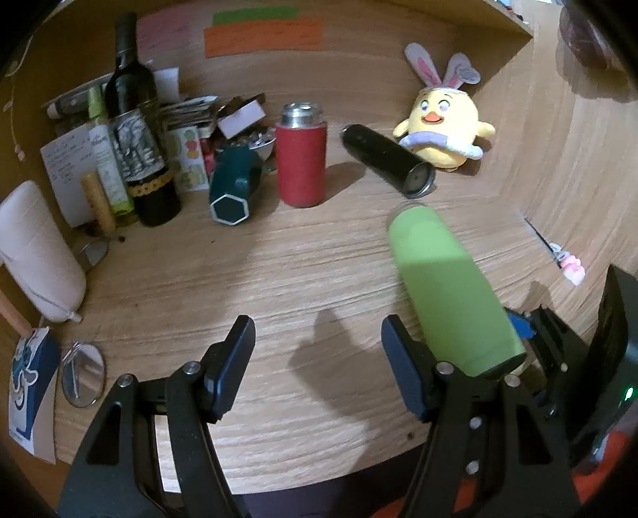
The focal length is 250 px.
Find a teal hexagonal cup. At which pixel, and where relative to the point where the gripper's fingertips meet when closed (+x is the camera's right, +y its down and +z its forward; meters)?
(233, 187), offset (-0.094, -0.113, 0.121)

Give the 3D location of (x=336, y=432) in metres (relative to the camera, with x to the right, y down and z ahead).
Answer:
(0.012, 0.116, 0.133)

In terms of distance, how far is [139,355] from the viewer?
0.158 metres

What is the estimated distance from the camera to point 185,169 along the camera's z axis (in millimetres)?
318

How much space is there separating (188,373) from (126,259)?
261 millimetres

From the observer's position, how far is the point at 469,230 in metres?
0.297

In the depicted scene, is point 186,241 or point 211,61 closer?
point 186,241

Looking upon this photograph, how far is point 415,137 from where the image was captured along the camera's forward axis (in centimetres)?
39.4

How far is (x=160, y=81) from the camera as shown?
206 millimetres

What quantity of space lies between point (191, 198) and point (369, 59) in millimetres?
424

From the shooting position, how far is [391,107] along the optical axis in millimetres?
452

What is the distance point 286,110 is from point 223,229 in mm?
158

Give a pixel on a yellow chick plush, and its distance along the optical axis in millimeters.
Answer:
(442, 127), 363 millimeters

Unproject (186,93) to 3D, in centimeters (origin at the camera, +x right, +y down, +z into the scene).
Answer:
(-23.9, -29.7, 31.7)

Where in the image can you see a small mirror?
[83,374]

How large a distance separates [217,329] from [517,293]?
0.322 metres

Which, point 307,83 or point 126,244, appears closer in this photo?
point 126,244

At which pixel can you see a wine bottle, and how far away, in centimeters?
(137, 132), 19.2 centimeters

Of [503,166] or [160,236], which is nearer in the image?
[160,236]

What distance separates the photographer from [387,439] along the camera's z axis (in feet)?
0.419

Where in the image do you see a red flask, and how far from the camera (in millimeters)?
(300, 159), 264 millimeters

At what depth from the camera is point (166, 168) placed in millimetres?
255
